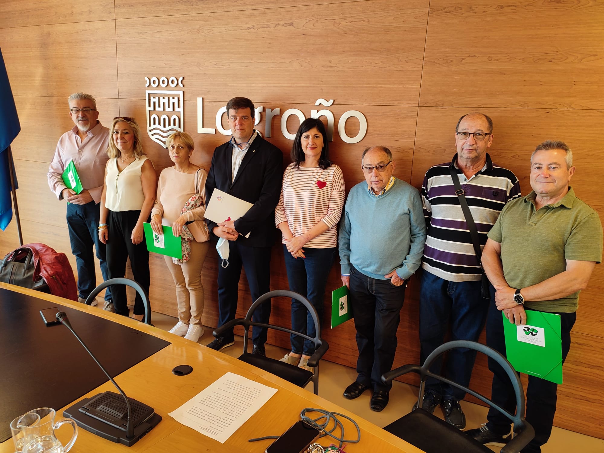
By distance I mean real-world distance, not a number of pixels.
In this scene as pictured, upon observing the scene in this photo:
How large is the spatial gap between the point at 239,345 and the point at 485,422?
199 centimetres

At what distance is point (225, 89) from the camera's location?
11.0 feet

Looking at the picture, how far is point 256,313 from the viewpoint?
3238 mm

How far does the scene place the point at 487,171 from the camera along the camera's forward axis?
7.89 feet

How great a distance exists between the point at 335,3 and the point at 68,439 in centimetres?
293

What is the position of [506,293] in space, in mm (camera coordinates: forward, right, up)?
(2191, 1118, -367)

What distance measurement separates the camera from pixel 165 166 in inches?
148

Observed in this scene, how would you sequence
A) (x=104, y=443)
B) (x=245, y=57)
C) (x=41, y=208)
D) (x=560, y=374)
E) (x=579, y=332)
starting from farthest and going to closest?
(x=41, y=208) > (x=245, y=57) > (x=579, y=332) > (x=560, y=374) > (x=104, y=443)

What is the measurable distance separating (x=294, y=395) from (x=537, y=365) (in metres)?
1.43

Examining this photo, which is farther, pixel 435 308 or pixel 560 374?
pixel 435 308

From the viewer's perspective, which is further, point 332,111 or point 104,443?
point 332,111

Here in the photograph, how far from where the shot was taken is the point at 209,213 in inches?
124

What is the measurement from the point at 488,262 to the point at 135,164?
2.91 metres

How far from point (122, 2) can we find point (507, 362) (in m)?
4.11

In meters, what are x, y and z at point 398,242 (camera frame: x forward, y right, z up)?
(2.60, 0.63, -0.11)

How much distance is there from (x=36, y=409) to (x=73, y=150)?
10.4 ft

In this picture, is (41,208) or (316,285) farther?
(41,208)

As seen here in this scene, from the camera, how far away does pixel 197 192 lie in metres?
3.35

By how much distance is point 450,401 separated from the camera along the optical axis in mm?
2693

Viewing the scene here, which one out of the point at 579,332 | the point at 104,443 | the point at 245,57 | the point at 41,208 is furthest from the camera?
the point at 41,208

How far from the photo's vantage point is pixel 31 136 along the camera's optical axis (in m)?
4.48

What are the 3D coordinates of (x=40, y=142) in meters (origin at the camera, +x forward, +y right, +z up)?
(4.45, -2.92, 0.93)

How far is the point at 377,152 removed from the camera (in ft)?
8.37
